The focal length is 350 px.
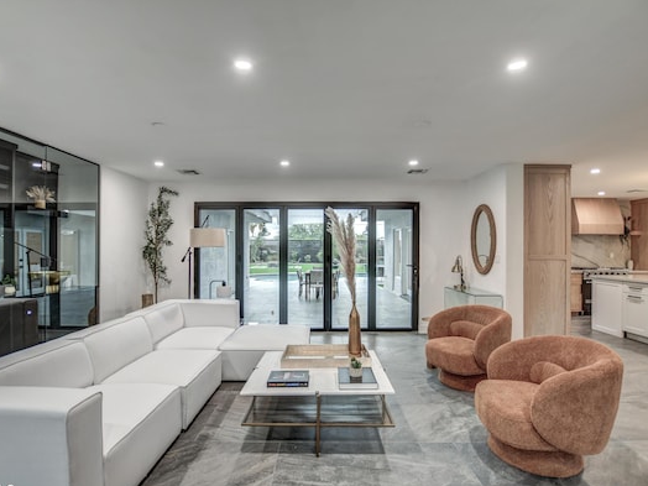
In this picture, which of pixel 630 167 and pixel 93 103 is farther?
pixel 630 167

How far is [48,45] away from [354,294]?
8.76 feet

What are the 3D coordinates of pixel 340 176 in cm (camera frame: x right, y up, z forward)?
(27, 107, 573)

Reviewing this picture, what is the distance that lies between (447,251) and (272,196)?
3.11 metres

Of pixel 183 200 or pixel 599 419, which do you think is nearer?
pixel 599 419

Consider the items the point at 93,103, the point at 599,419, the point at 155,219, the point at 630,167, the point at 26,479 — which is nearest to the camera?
the point at 26,479

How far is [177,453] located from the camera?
237 cm

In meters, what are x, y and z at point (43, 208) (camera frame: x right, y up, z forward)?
(-3.21, 0.39, 4.05)

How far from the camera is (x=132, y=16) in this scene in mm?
1792

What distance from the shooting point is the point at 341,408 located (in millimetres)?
3038

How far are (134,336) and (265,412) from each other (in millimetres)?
1391

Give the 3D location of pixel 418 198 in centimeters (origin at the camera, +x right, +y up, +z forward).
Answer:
(161, 75, 604)

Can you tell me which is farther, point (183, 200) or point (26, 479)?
point (183, 200)

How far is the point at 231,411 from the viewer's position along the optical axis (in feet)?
9.82

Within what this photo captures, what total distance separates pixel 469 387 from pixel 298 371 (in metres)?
1.84

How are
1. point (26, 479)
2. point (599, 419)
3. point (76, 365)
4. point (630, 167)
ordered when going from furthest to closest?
point (630, 167) → point (76, 365) → point (599, 419) → point (26, 479)

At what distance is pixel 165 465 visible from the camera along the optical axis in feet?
7.33

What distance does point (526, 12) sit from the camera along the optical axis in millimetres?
1775

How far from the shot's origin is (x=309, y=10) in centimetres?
176

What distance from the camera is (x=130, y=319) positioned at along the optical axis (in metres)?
3.35

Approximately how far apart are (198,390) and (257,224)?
360 cm

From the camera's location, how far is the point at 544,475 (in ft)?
7.02

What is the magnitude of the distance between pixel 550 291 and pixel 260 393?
4280 mm
